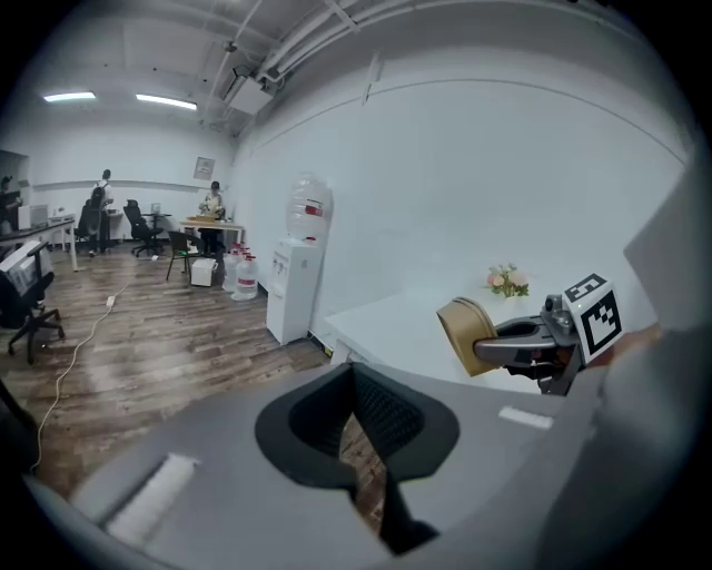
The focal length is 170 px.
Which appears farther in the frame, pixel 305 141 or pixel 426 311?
pixel 305 141

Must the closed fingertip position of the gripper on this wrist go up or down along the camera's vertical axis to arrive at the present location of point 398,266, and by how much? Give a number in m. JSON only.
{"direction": "up", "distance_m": 0.144}

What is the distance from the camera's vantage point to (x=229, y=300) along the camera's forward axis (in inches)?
64.80

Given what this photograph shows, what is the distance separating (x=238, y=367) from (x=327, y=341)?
2.313ft

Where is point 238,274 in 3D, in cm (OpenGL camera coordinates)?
(-129.0, 9.3, -168.8)

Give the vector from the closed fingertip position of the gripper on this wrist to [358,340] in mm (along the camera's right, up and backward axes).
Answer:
(7, -87, -285)

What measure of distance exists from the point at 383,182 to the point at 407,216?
28.6 cm

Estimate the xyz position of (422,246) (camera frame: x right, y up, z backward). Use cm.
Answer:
(36.4, 18.9, -83.0)

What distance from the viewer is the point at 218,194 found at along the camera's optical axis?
8.034ft

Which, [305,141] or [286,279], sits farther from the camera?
[305,141]

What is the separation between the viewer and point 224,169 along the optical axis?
10.032 ft

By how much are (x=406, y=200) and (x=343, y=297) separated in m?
0.76

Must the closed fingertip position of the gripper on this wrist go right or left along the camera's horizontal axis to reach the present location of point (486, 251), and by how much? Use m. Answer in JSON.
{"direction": "right", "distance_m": 0.605}

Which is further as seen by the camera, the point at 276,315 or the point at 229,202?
the point at 229,202

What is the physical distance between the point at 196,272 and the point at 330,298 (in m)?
1.74

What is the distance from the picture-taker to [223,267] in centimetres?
240.1

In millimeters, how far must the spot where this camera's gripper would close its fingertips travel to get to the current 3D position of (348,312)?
411

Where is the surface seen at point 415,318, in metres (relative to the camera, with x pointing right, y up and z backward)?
(0.234, -0.136, -0.594)

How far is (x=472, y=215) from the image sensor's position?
2.171 feet

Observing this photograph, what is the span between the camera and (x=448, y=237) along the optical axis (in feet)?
2.44

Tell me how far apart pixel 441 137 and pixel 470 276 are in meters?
0.77

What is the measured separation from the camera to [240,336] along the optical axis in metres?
1.22

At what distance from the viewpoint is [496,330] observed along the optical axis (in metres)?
0.20

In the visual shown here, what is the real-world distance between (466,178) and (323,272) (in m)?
1.11

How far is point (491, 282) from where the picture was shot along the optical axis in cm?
53.4

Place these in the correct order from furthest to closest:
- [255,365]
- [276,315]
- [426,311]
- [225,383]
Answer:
[276,315] > [255,365] > [225,383] > [426,311]

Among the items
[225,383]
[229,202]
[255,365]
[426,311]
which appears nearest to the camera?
[426,311]
